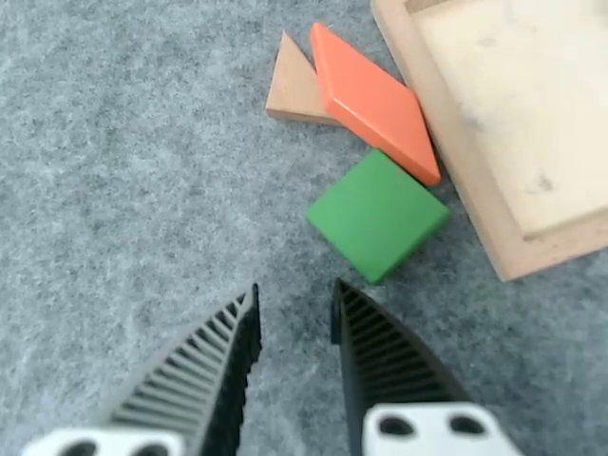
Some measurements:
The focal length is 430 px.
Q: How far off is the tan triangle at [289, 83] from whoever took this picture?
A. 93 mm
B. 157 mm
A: B.
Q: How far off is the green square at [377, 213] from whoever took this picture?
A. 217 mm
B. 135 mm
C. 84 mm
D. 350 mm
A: B.
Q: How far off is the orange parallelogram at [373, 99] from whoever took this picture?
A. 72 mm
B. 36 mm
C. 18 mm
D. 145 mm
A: D.
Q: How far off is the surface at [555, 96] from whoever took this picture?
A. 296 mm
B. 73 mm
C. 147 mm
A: C.
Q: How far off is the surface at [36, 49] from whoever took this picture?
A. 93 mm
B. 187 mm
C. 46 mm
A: B.
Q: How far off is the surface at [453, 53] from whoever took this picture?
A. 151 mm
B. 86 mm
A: A.
